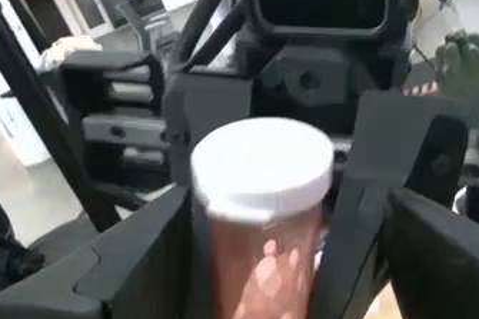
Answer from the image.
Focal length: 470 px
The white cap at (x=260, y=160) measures 0.026 m across.
